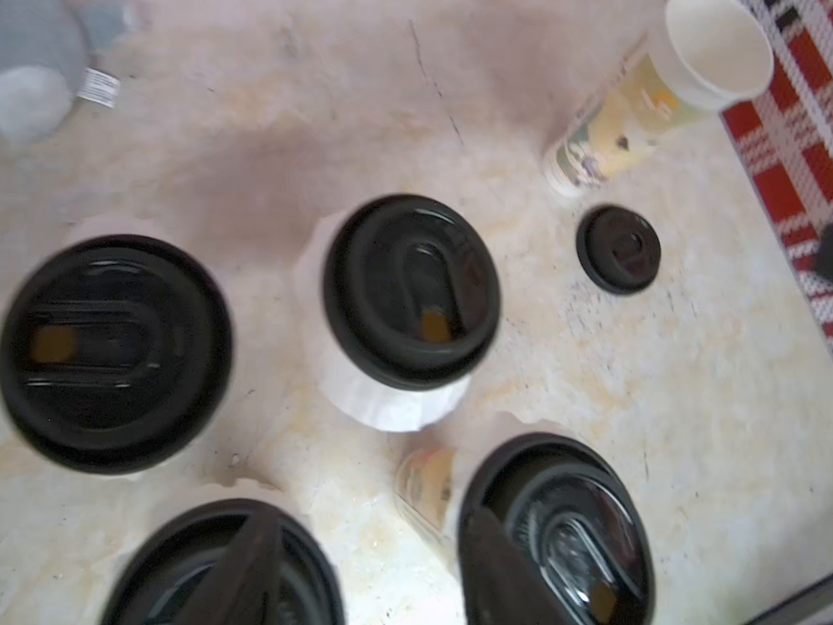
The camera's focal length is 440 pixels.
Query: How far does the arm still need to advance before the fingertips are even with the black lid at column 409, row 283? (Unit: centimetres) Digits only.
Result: 11.2
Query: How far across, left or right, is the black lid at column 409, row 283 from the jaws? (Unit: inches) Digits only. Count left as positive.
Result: -0.8
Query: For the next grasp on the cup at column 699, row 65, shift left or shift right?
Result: right
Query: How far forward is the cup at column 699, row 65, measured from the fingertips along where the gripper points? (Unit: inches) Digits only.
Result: 11.4
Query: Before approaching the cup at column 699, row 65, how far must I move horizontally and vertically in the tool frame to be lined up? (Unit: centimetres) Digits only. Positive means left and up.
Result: (-24.2, 7.9)
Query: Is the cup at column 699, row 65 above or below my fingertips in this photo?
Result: above
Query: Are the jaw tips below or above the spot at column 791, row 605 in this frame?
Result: above
